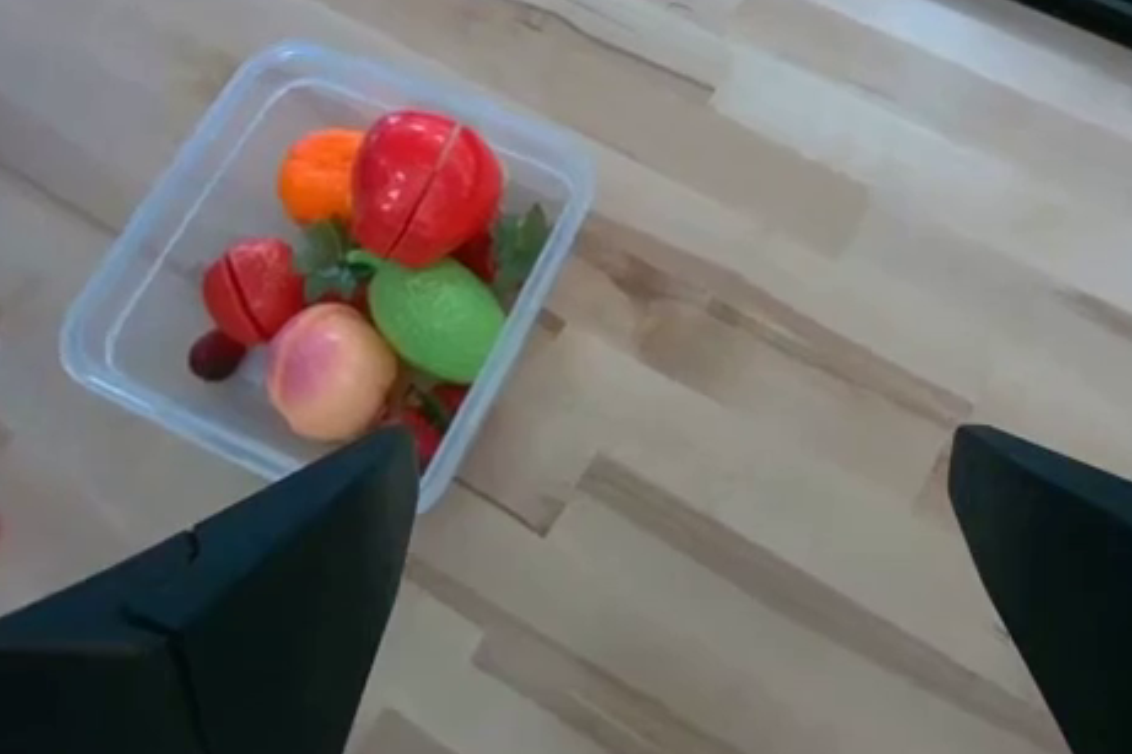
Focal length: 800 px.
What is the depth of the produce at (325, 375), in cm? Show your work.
Physical size ~ 4.9 cm
Endpoints: (282, 415), (376, 331)
Apparent size = sqrt((376 - 282)**2 + (415 - 331)**2) = 126 px
Depth = focal length * physical size / apparent size = 800 * 4.9 / 126 = 31.1 cm
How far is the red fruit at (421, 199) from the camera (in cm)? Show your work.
Physical size ~ 6.0 cm
Endpoints: (400, 263), (448, 119)
Apparent size = sqrt((448 - 400)**2 + (263 - 119)**2) = 152 px
Depth = focal length * physical size / apparent size = 800 * 6.0 / 152 = 31.6 cm
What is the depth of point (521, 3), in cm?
43.6
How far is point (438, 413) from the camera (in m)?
0.332
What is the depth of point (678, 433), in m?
0.352
